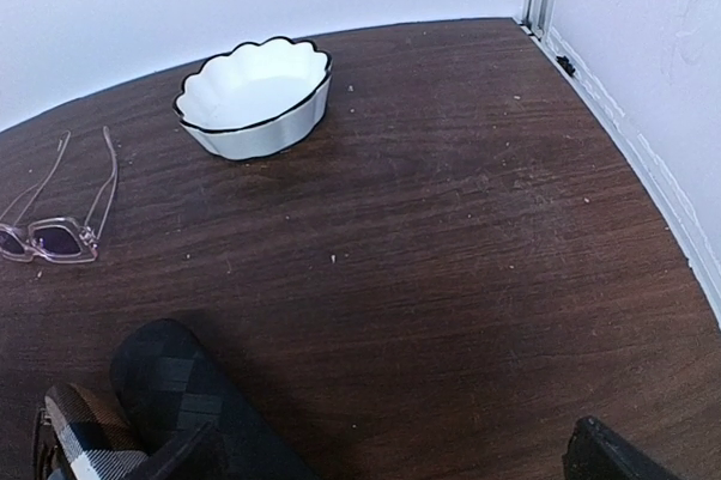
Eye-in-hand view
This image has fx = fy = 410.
Q1. From the wrist camera, does the white bowl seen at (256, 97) show up left or right of the gripper? Format: JSON
A1. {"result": "left"}

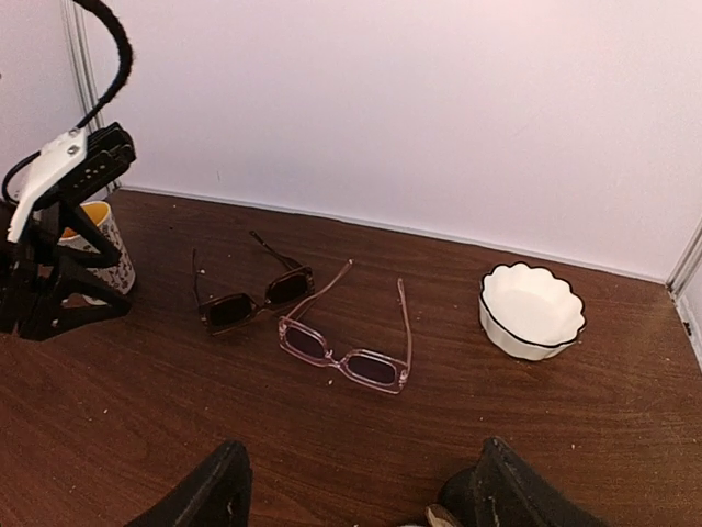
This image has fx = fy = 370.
Q2. From the wrist camera, does the white bowl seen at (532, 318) show up left or right of the gripper? Format: JSON
A2. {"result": "right"}

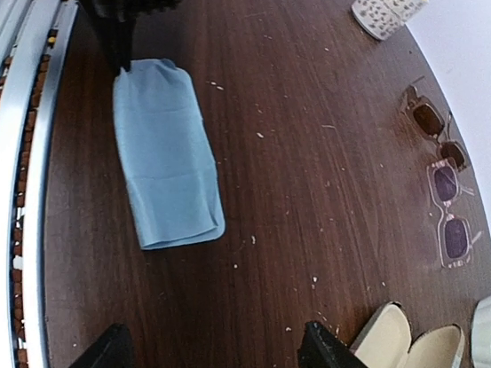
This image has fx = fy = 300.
Q3. From the wrist camera, does the blue cloth seen at (166, 155) show up left or right of the gripper? Format: JSON
A3. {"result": "left"}

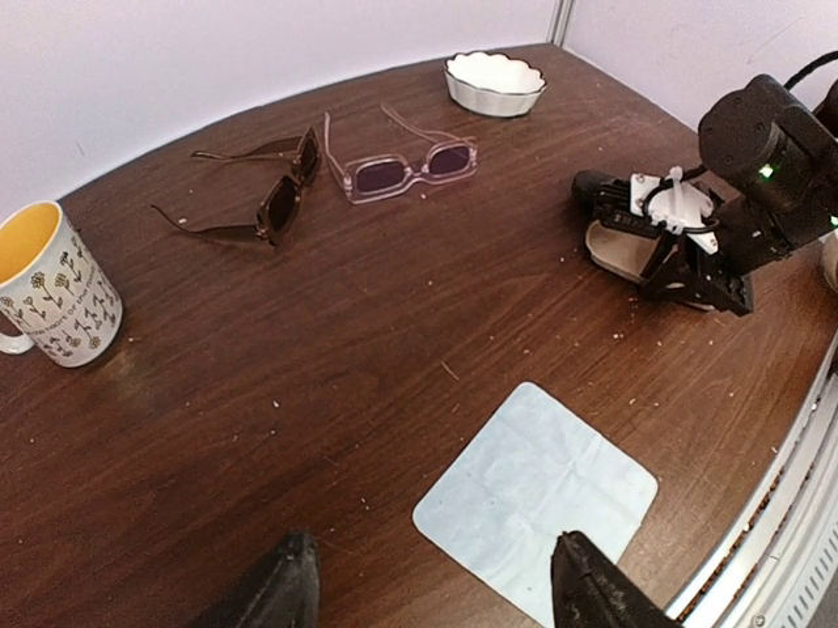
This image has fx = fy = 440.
Q4. From the wrist camera, does the patterned mug seen at (59, 297) show up left or right of the gripper? Format: JSON
A4. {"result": "left"}

